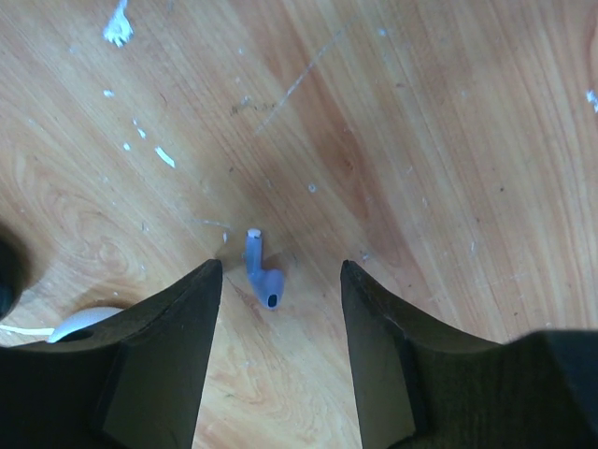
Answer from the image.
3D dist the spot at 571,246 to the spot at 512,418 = 0.153 m
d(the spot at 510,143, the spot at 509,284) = 0.069 m
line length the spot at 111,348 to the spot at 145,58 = 0.090 m
